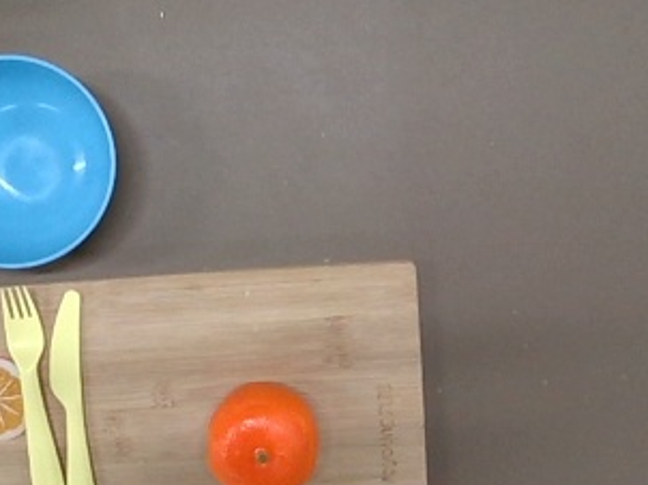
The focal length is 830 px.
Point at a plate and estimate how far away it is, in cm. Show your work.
Location: (11, 142)
Edge pixels: (10, 56), (10, 267)
Apparent size = 267 - 56 = 211 px
Physical size ≈ 13.4 cm
Depth = focal length * physical size / apparent size = 830 * 13.4 / 211 = 52.7 cm
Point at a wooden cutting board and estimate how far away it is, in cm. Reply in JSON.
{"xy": [170, 342], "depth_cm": 57.1}
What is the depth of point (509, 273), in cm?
57.8
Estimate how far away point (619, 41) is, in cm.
56.7
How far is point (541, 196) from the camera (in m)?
0.575
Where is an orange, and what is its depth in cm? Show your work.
Location: (264, 434)
Edge pixels: (209, 441), (318, 441)
Apparent size = 318 - 209 = 109 px
Physical size ≈ 6.9 cm
Depth = focal length * physical size / apparent size = 830 * 6.9 / 109 = 52.5 cm
